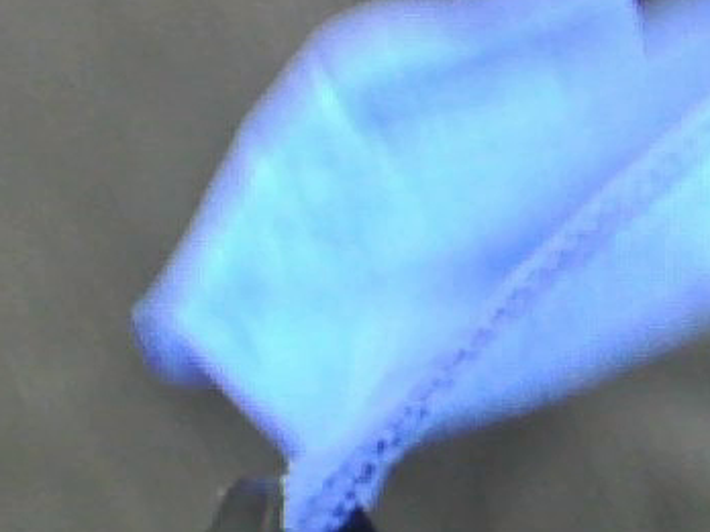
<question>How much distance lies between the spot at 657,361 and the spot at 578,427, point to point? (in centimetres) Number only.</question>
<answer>4.8</answer>
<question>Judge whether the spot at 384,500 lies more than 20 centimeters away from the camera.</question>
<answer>Yes</answer>
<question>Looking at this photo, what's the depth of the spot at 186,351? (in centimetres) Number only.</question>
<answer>49.5</answer>
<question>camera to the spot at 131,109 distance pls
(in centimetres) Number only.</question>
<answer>55.0</answer>
